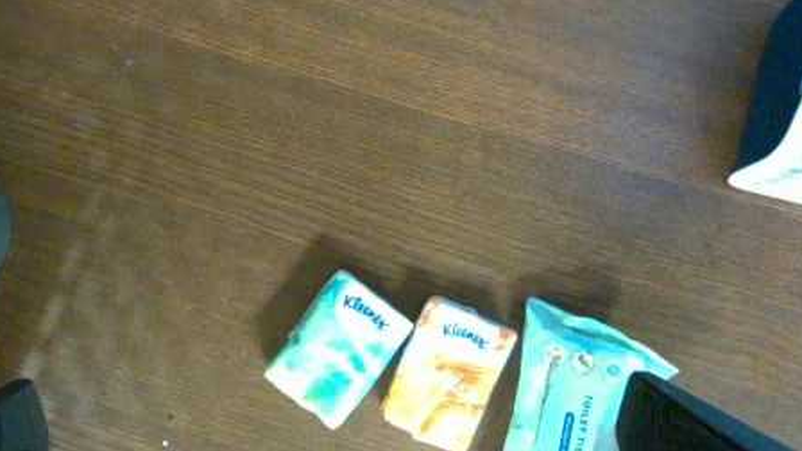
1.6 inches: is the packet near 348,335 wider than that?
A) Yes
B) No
A
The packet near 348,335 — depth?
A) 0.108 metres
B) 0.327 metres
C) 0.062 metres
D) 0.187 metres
B
